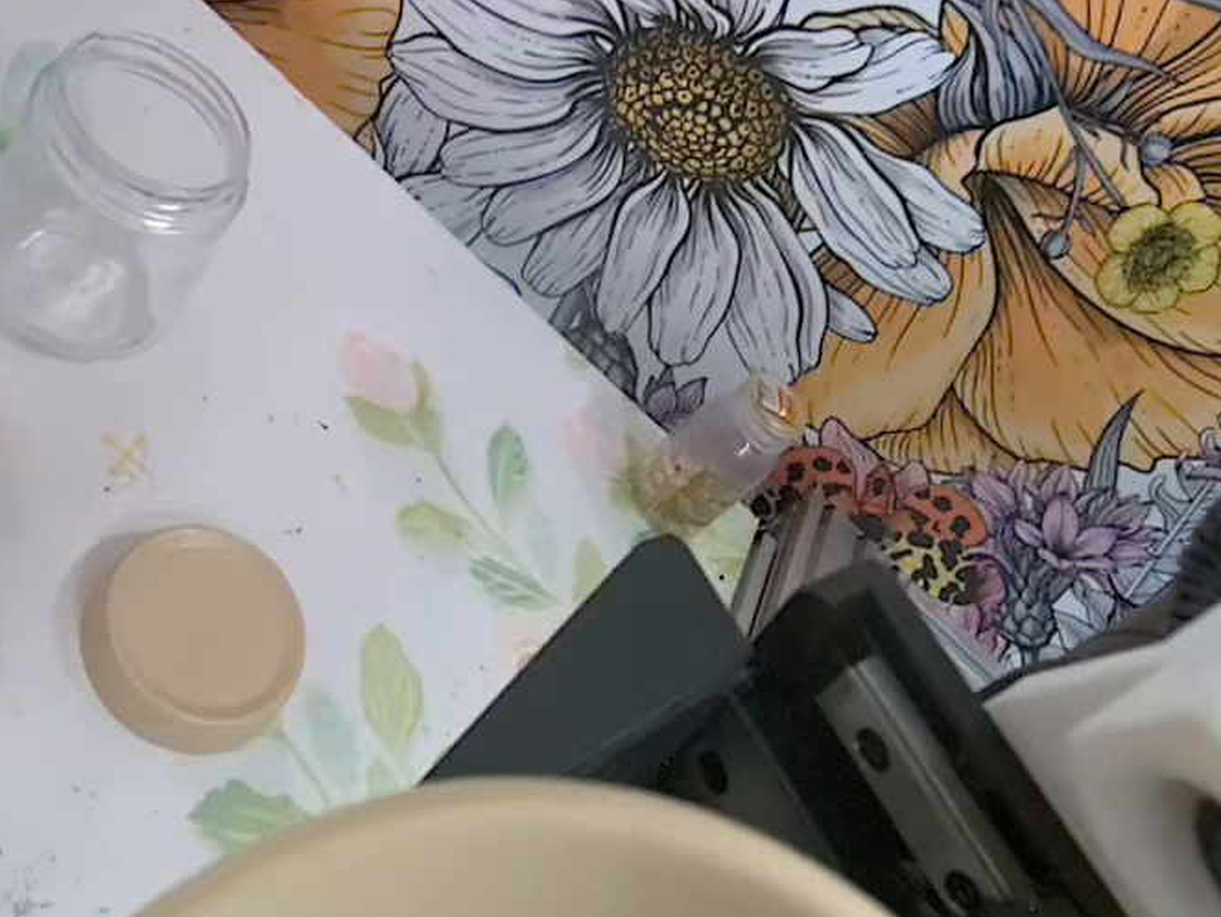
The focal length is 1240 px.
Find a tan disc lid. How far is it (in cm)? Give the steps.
Location: (194, 641)
Edges: (125, 726), (263, 553)
Size in pixels = √((263 - 125)² + (726 - 553)²) = 221 px
Physical size ≈ 8.2 cm
Depth = focal length · physical size / size in pixels = 1240 · 8.2 / 221 = 46.0 cm
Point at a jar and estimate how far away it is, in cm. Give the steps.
Location: (107, 194)
Edges: (55, 353), (158, 39)
Size in pixels = √((158 - 55)² + (353 - 39)²) = 330 px
Physical size ≈ 12.5 cm
Depth = focal length · physical size / size in pixels = 1240 · 12.5 / 330 = 47.0 cm
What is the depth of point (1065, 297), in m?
0.68
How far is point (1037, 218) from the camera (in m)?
0.66
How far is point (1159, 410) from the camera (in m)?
0.70
